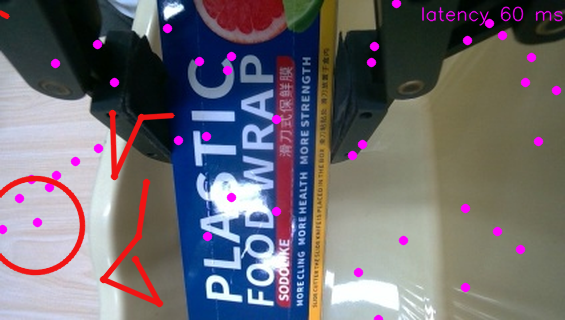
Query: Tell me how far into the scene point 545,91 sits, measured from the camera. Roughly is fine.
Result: The camera sees point 545,91 at a depth of 11 centimeters.
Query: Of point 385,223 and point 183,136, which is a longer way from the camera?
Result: Comparing point 385,223 with point 183,136, the object at greater depth is point 385,223.
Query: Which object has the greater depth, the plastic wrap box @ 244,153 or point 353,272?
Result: Looking at the plastic wrap box @ 244,153 and point 353,272, the one further back is point 353,272.
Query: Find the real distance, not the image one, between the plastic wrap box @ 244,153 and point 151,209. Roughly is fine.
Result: The actual distance between the plastic wrap box @ 244,153 and point 151,209 is close to 4 centimeters.
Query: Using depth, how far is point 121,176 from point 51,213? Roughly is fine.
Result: A straight line from point 121,176 to point 51,213 would be 25 centimeters long.
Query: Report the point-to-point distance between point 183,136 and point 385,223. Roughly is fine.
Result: Straight-line distance, point 183,136 to point 385,223: 18 centimeters.
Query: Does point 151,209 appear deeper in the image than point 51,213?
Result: No
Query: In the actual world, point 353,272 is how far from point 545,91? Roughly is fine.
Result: Taking depth into account, point 353,272 and point 545,91 are 16 centimeters apart.
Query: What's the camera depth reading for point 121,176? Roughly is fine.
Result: The distance between the lens and point 121,176 is 10 centimeters.
